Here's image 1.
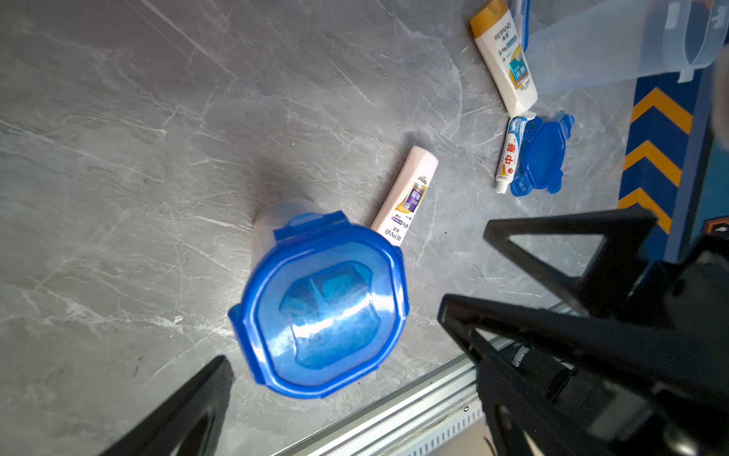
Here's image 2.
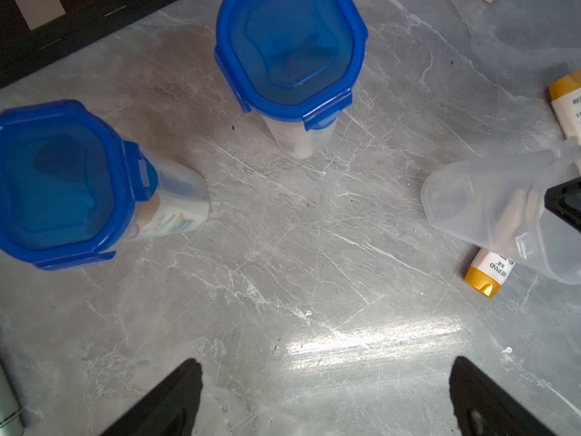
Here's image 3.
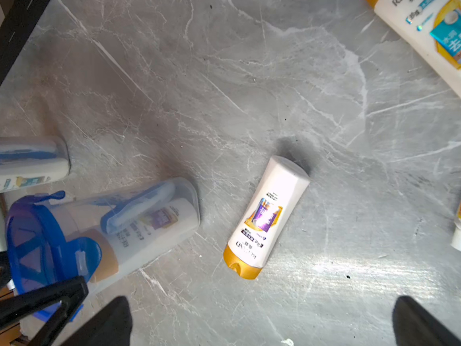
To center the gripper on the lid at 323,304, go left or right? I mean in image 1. Left.
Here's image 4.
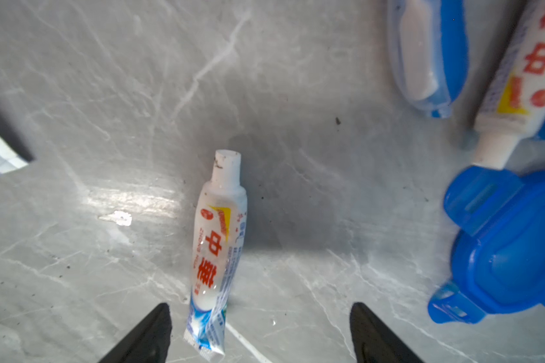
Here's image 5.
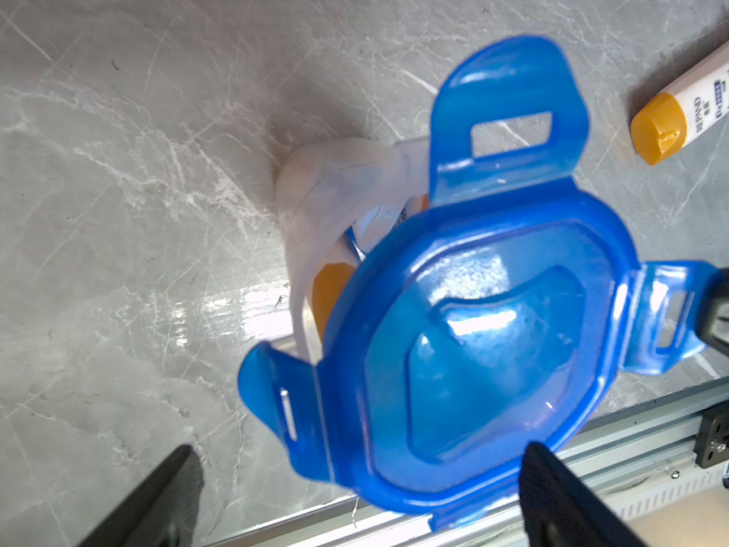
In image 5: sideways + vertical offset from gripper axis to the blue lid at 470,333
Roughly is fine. Right 2 cm, up 3 cm.
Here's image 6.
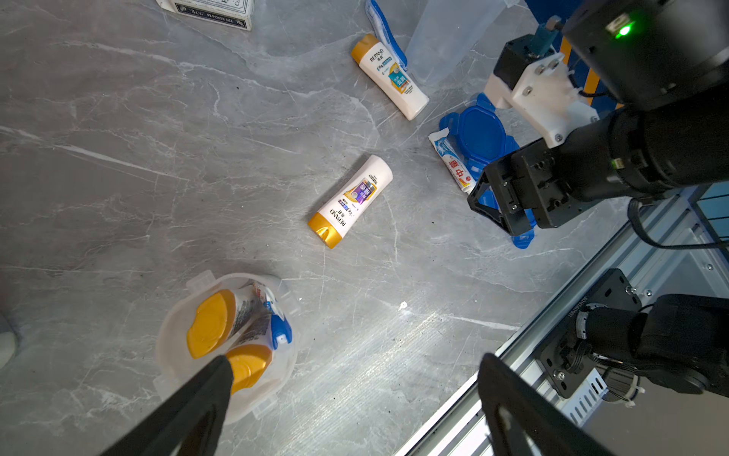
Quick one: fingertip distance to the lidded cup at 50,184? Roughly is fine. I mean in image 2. 18 cm.
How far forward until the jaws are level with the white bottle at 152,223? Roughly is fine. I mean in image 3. 14 cm.
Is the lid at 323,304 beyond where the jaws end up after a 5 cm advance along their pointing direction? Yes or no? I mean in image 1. No.
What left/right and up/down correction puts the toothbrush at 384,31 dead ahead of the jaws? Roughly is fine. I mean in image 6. Right 4 cm, up 15 cm.
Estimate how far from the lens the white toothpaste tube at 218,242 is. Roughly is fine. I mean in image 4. 10 cm.
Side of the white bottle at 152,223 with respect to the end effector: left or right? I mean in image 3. Left.
